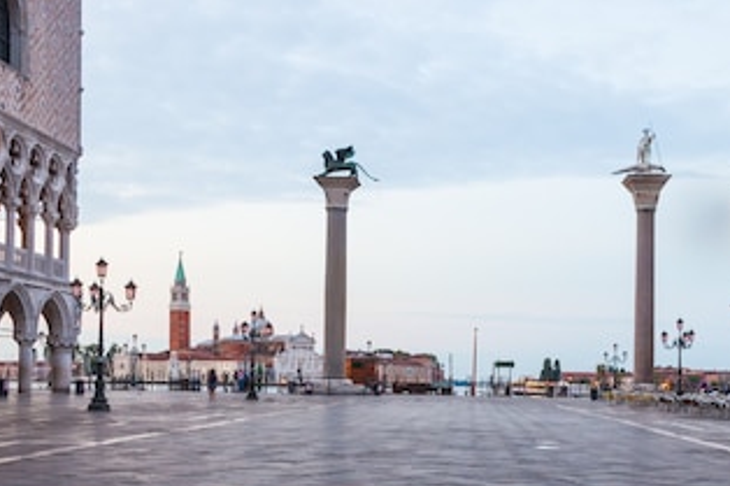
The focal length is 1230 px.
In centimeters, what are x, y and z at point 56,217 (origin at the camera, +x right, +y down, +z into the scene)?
(-1301, -113, 5374)

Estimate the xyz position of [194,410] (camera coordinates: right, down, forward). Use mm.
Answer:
(-4769, 4702, 35558)

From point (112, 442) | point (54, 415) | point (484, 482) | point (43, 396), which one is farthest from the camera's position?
point (43, 396)

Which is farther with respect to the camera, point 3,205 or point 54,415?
point 3,205

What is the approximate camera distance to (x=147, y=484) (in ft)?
39.4

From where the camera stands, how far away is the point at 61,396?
157 ft

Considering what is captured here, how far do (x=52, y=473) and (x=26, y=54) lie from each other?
3881 cm

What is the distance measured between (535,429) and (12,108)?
29237 mm

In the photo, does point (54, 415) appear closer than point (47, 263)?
Yes

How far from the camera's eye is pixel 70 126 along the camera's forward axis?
54.3 meters

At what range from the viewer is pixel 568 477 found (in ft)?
43.6

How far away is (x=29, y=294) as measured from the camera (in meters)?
50.6

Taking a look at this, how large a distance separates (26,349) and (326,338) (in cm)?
1376

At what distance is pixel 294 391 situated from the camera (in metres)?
67.3

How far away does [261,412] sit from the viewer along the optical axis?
3489cm

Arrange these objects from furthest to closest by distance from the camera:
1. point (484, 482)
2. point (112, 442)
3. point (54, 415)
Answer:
1. point (54, 415)
2. point (112, 442)
3. point (484, 482)

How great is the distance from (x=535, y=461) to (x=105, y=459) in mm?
5327

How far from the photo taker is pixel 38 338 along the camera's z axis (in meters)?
52.0

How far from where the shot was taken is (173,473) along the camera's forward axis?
43.8ft

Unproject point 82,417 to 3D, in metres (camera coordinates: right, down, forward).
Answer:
(-6.24, 3.86, 28.34)

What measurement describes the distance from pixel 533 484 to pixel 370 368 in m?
68.6

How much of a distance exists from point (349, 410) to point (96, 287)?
27.8 feet
